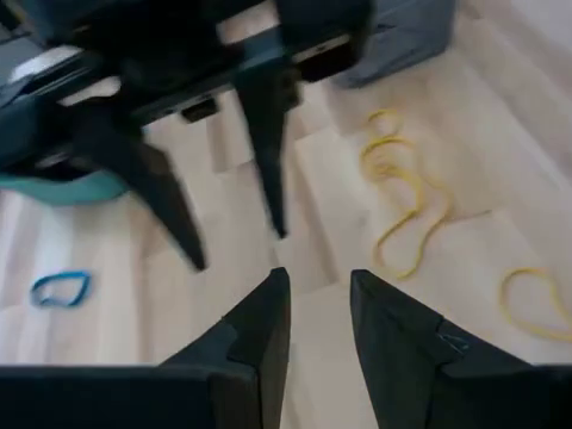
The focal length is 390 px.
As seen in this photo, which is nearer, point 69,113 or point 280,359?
point 280,359

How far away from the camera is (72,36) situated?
132 mm

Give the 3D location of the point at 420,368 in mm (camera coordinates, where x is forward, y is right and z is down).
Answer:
(63, 22, 25)

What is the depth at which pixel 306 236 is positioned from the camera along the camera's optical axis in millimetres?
320

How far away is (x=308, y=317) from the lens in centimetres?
28.4

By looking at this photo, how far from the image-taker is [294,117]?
0.399 m

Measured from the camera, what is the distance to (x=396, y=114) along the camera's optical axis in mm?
357

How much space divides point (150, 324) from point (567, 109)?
38.1 centimetres

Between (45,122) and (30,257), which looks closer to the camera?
(45,122)

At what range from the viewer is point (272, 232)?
0.334 meters

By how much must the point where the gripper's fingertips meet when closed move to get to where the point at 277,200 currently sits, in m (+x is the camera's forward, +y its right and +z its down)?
(0.068, -0.014, -0.026)

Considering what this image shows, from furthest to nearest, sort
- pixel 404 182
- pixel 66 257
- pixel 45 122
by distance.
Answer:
1. pixel 66 257
2. pixel 404 182
3. pixel 45 122

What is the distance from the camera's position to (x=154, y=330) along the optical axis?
0.321 metres

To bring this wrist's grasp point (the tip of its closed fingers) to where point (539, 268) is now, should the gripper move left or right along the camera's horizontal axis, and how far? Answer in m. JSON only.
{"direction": "right", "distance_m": 0.155}

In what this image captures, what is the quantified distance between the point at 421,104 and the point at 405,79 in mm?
39

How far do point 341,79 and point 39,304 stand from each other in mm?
376

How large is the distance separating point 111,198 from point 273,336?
40.2 centimetres

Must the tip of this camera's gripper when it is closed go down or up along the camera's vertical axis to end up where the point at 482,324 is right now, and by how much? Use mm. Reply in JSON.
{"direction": "down", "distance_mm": 50}

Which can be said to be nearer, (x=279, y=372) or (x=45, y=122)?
(x=279, y=372)

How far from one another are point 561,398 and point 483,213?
273mm

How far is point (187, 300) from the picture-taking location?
0.326m

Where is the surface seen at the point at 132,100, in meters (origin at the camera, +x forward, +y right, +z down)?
(0.180, -0.071, -0.053)

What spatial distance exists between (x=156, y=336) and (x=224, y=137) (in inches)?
8.45

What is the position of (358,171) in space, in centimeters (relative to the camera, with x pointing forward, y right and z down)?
(33.8, 6.3, -3.8)

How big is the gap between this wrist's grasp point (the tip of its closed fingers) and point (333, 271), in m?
0.191

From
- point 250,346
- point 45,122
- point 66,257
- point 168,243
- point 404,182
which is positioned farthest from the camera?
point 66,257

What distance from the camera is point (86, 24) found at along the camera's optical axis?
131 millimetres
